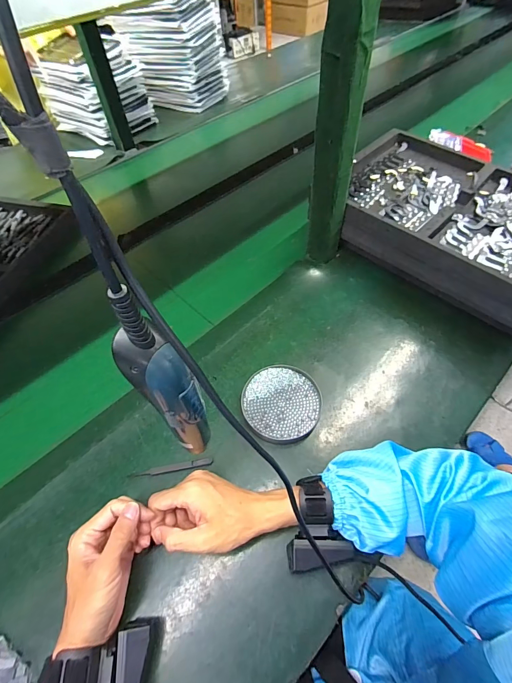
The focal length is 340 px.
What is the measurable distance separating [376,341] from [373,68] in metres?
2.387

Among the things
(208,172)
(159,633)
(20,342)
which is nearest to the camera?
(159,633)

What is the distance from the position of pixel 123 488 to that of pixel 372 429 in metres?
0.333

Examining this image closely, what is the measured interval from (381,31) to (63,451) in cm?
240.6

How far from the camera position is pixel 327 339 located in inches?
22.05

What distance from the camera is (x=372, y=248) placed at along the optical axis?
0.609m

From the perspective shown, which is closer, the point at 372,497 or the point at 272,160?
the point at 372,497

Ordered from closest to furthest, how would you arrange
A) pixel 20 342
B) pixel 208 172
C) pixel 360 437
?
pixel 360 437 → pixel 20 342 → pixel 208 172

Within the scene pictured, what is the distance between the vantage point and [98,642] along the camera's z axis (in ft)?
0.989

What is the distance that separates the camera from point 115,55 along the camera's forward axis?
96.0 cm

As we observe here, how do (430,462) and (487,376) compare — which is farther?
(487,376)

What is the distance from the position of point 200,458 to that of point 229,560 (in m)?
0.121

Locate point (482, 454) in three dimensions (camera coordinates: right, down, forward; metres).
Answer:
(0.703, 0.351, 1.058)

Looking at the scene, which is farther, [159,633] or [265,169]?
[265,169]

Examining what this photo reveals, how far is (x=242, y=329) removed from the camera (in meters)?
0.574

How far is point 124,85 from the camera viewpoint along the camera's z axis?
991mm

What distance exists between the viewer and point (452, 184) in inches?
25.94

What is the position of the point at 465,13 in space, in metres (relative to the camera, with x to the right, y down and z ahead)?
(1.196, -1.870, 1.942)

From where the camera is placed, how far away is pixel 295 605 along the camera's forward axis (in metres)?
0.353

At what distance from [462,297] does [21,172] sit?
121.3 cm

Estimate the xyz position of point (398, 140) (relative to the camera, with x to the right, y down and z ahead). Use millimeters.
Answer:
(312, -438, 744)

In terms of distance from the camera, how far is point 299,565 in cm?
35.0

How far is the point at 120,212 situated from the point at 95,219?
1010 millimetres
